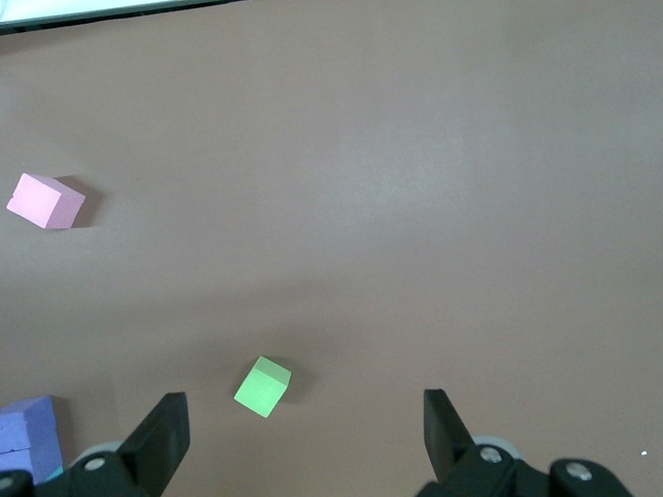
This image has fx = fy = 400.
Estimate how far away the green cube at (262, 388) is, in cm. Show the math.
Physical span ≈ 7.9 cm
Opposite edges: (250, 409), (278, 364)
Span in pixels = √((278 − 250)² + (409 − 364)²) = 53 px
Depth = focal length × physical span ÷ span in pixels = 400 × 7.9 ÷ 53 = 59.6 cm
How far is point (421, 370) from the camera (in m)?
0.663
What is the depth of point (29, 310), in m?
0.660
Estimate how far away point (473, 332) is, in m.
0.658
